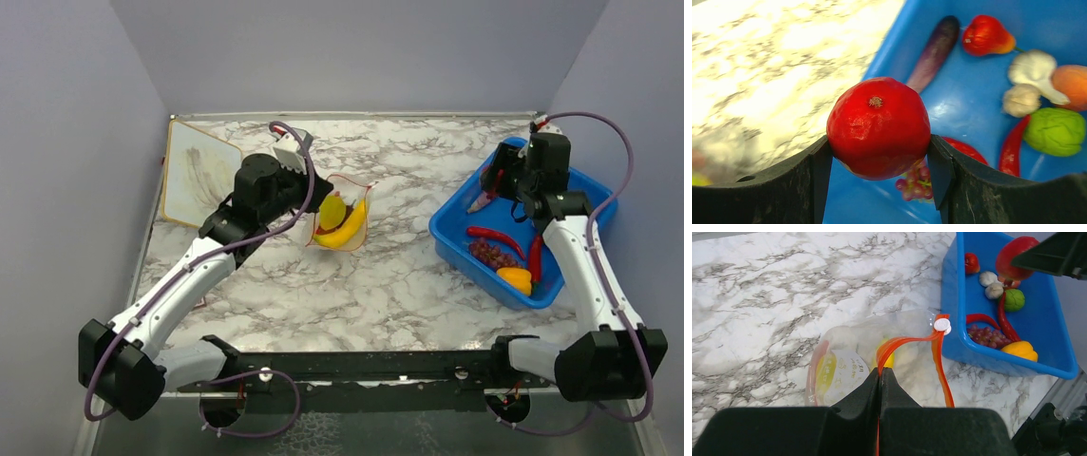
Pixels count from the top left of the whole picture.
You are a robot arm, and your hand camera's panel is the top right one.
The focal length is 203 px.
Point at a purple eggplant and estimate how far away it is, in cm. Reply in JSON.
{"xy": [935, 52], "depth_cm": 31.1}
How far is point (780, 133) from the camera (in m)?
0.400
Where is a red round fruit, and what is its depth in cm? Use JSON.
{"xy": [879, 126], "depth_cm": 11.1}
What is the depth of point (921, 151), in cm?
12.6
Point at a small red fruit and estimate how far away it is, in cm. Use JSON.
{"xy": [986, 35], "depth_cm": 28.5}
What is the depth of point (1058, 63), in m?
0.299
